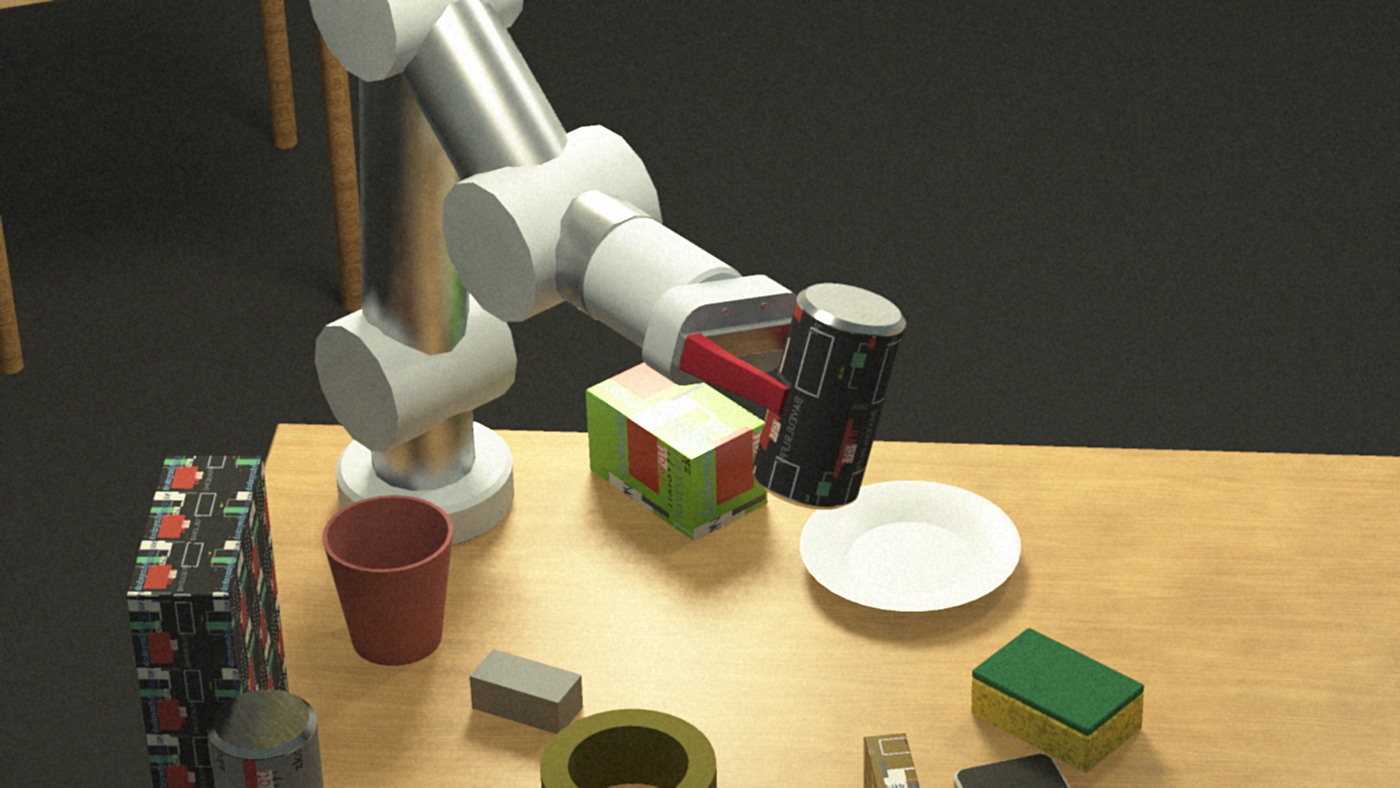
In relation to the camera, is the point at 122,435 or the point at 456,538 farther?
the point at 122,435

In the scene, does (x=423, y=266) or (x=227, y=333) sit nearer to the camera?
(x=423, y=266)

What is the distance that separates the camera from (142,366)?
3.868m

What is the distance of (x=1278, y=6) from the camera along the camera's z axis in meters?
4.490

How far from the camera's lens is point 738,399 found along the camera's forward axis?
3788 millimetres

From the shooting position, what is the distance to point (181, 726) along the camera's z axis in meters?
2.223

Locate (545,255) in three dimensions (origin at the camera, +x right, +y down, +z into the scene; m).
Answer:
(-0.096, -0.086, 2.240)

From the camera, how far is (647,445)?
8.287 ft

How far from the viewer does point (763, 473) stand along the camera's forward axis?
7.032 ft

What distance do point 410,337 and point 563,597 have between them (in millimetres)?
208

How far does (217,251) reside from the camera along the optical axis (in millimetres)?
4062

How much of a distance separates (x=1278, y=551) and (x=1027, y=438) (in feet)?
3.996

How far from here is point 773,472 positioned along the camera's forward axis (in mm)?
2136

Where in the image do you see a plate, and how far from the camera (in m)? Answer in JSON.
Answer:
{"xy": [911, 546], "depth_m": 2.509}

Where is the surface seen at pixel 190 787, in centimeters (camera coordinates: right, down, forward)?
(-31.9, 24.6, 225.0)

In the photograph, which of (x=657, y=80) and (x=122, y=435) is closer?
(x=122, y=435)

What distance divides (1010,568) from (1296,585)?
197mm

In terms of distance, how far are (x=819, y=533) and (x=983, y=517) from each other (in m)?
0.117
